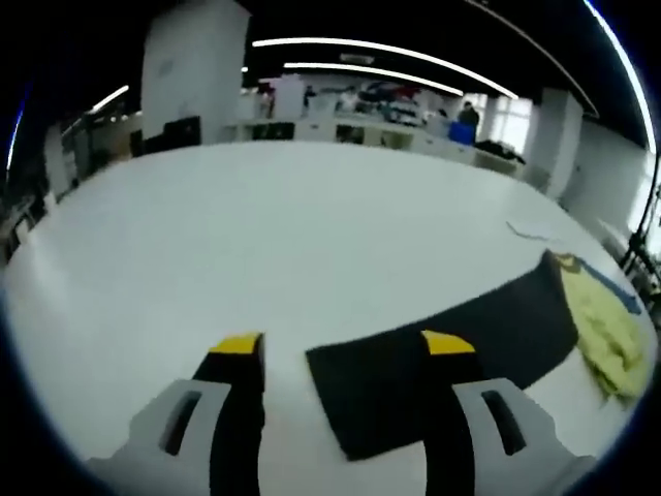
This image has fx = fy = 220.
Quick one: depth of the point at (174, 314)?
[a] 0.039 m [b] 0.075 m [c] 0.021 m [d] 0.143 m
[d]
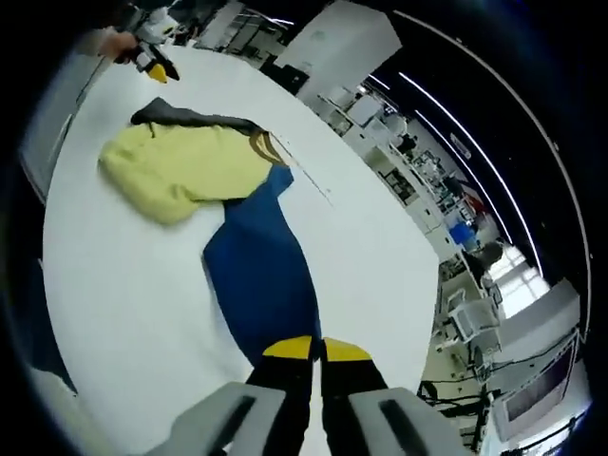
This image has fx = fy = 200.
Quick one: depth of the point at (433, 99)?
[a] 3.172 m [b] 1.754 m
[a]
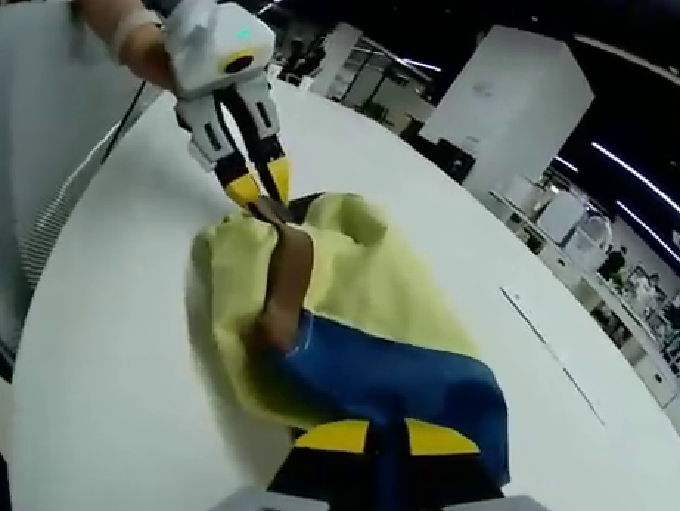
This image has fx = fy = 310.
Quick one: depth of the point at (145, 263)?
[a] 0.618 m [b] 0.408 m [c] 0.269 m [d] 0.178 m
[d]
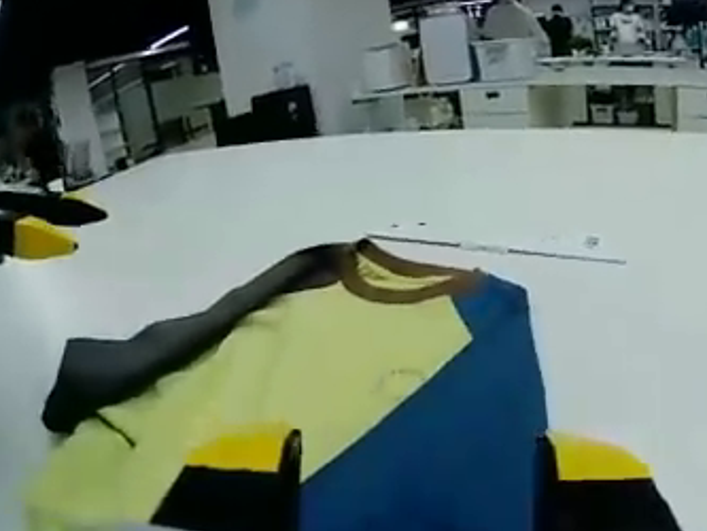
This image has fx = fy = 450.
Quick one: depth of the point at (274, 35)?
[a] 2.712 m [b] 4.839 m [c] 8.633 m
[a]
